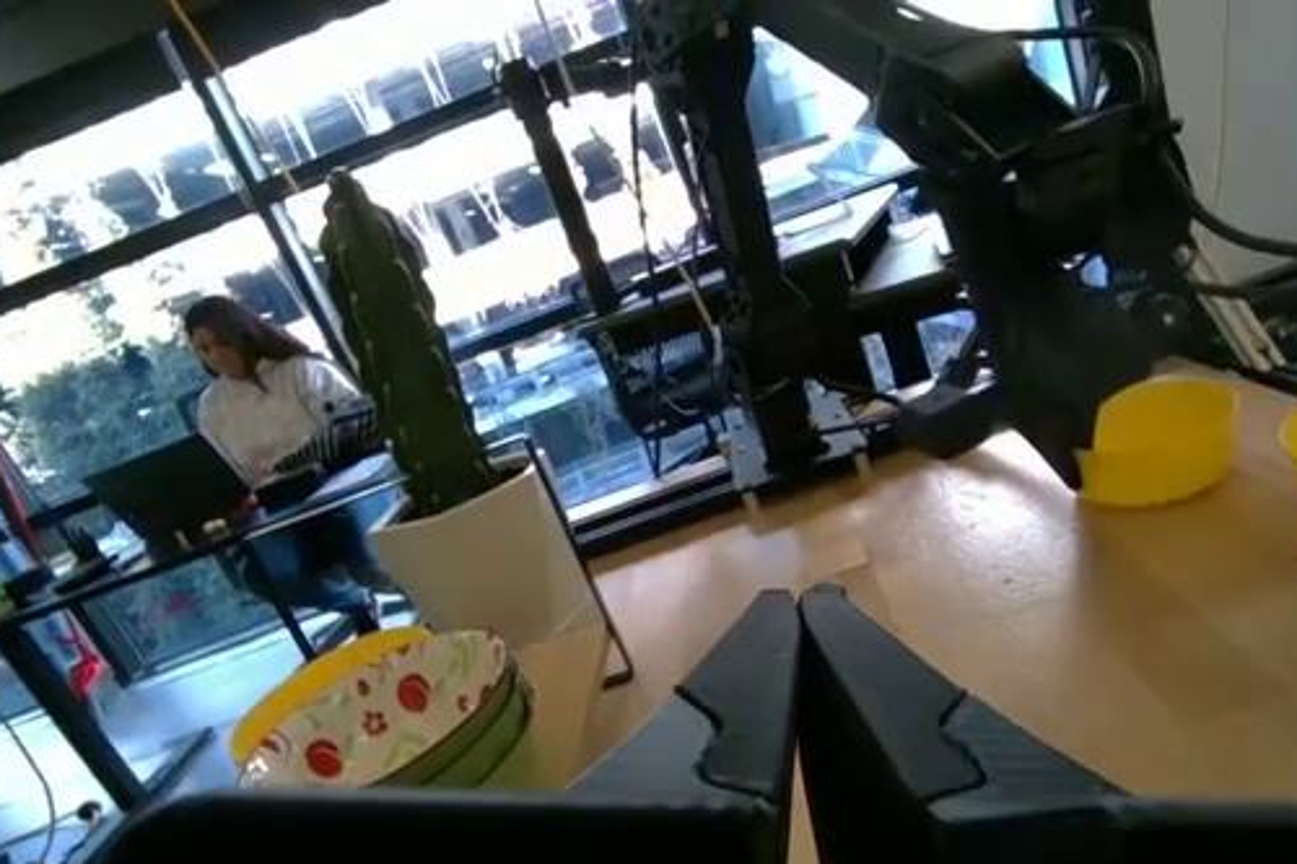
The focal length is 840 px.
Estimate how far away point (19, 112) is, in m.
3.017
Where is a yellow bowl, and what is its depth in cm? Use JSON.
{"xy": [1163, 450], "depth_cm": 51.5}
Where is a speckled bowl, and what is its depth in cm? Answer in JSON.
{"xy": [351, 751], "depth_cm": 39.3}
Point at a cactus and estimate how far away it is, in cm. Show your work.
Pixel: (374, 258)
Edges: (353, 354), (437, 325)
Size in pixels = √((437 - 353)² + (354 - 325)²) = 89 px
Physical size ≈ 5.9 cm
Distance from the camera = focal length × physical size / size in pixels = 840 × 5.9 / 89 = 55.7 cm
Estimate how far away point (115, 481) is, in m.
2.072
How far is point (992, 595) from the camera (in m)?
0.507
